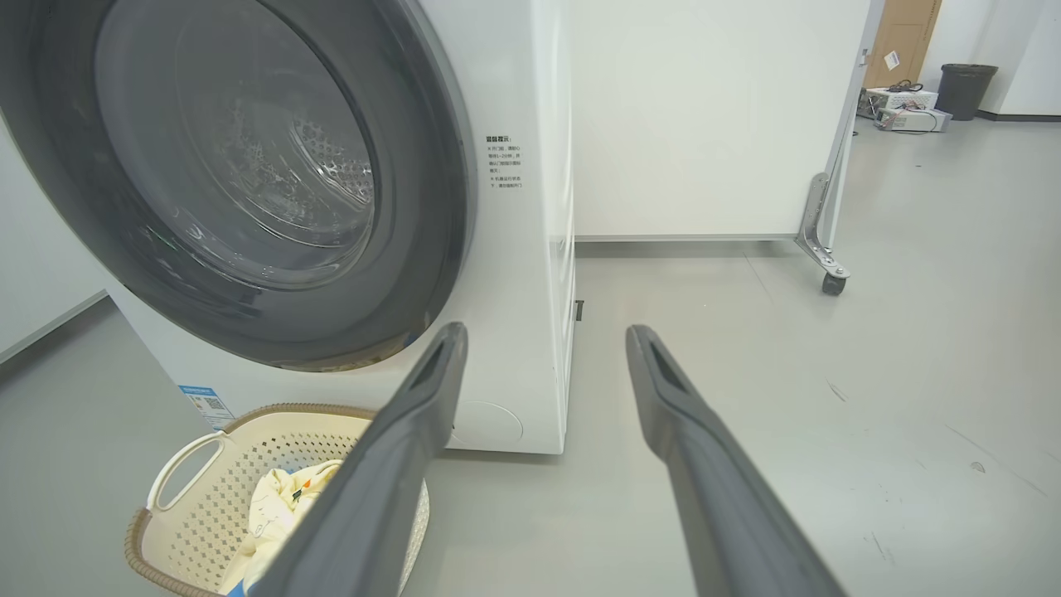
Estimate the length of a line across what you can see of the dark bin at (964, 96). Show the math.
Actual size: about 29.4 cm
Opposite edges: (961, 120), (970, 65)
Size in pixels = sqrt((970 - 961)^2 + (120 - 65)^2) = 56 px
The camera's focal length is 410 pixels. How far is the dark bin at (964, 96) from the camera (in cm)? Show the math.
Depth = focal length * actual size / size in pixels = 410 * 29.4 / 56 = 215.2 cm
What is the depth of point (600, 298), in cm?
99.4
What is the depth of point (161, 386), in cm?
84.1
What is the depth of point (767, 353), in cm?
79.4
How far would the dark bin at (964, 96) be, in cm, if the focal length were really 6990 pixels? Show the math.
Depth = focal length * actual size / size in pixels = 6990 * 29.4 / 56 = 3669.8 cm
